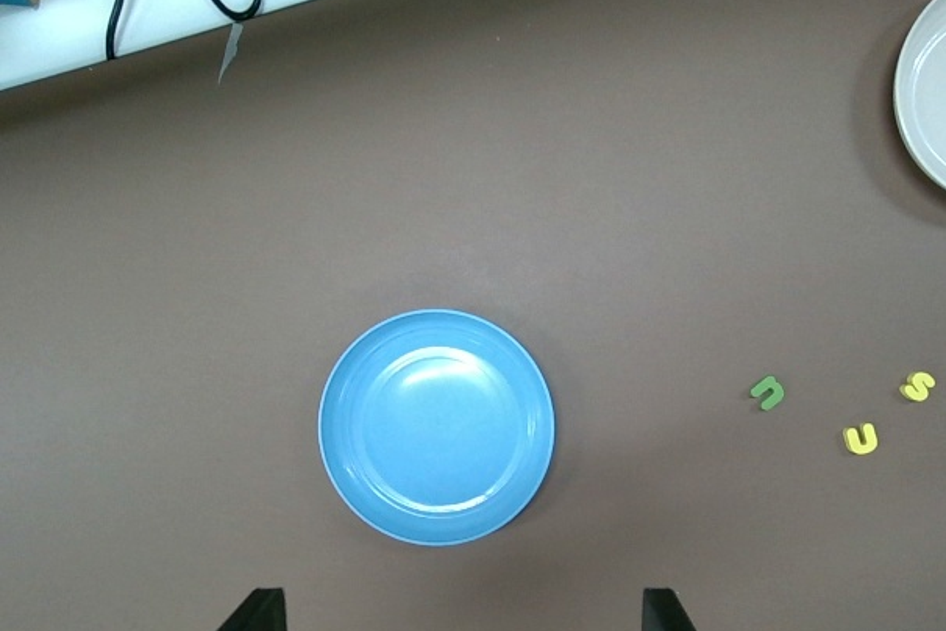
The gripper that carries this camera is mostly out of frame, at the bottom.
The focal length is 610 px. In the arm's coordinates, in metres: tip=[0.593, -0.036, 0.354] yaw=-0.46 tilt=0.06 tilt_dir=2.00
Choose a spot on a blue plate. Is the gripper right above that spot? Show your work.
Blue plate: pixel (434, 408)
Going straight down, the gripper lands at: (513, 424)
Error right in the image: about -0.067 m
Error up in the image: about 0.015 m
Image right, in the arm's axes = (cos(yaw), sin(yaw)) = (cos(-0.46), sin(-0.46)) = (0.896, -0.444)
Image up, in the arm's axes = (-sin(yaw), cos(yaw)) = (0.444, 0.896)
Move = error right * image right + error up * image up = -0.067 * (0.896, -0.444) + 0.015 * (0.444, 0.896) = (-0.053, 0.043) m
Target = tip + move = (0.593, -0.036) + (-0.053, 0.043) = (0.540, 0.007) m
Distance to move = sqrt((-0.053)^2 + 0.043^2) = 0.068 m
Lined up (within 0.02 m)? 0.068 >= 0.02, so no
